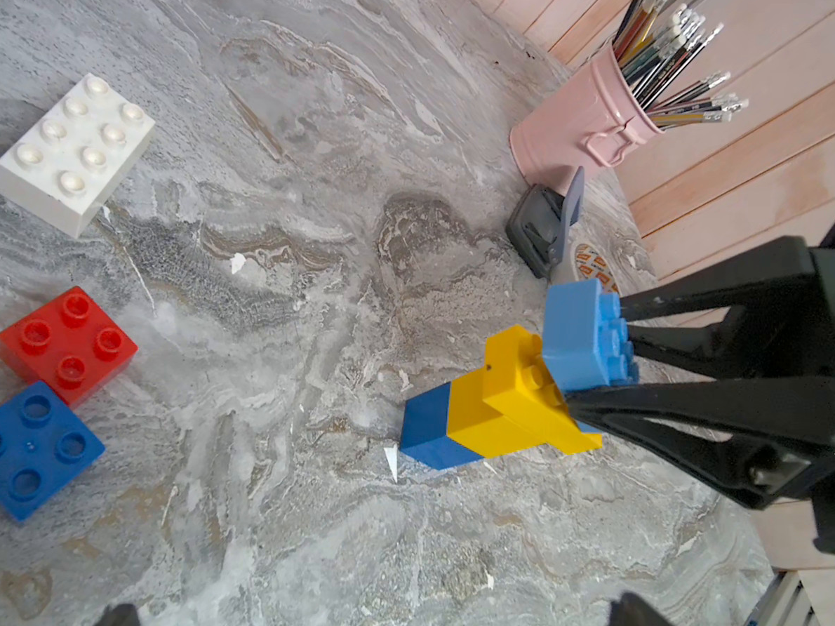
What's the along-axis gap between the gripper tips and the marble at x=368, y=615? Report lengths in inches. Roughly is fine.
about 3 in
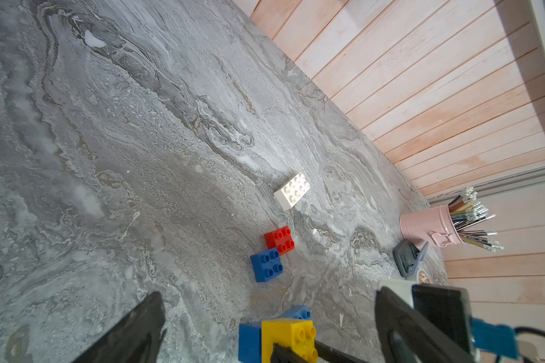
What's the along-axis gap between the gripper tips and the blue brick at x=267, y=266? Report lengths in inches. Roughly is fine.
about 5 in
